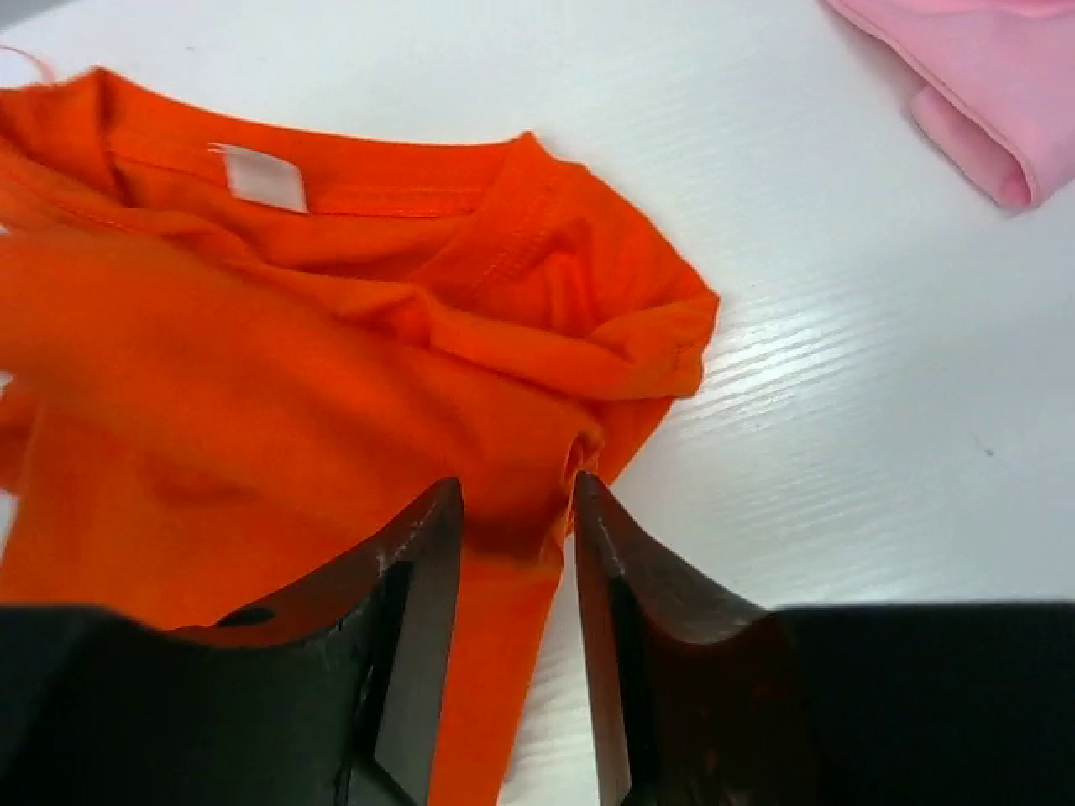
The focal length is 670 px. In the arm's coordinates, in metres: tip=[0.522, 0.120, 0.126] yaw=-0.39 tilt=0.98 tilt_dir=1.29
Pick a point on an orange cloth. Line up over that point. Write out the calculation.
Orange cloth: pixel (247, 378)
Spot straight below the gripper: (550, 488)
Offset right in the image ~ -0.085 m
Offset up in the image ~ 0.033 m
Image right, in the arm's axes = (cos(yaw), sin(yaw)) = (cos(-0.39), sin(-0.39)) = (0.925, -0.380)
Image up, in the arm's axes = (-sin(yaw), cos(yaw)) = (0.380, 0.925)
Move = offset right * image right + offset up * image up = -0.085 * (0.925, -0.380) + 0.033 * (0.380, 0.925) = (-0.066, 0.063) m
Goal = tip + move = (0.522, 0.120) + (-0.066, 0.063) = (0.456, 0.183) m
Length of the move = sqrt((-0.066)**2 + 0.063**2) = 0.091 m
Lined up already (within 0.02 m)? 0.091 >= 0.02, so no
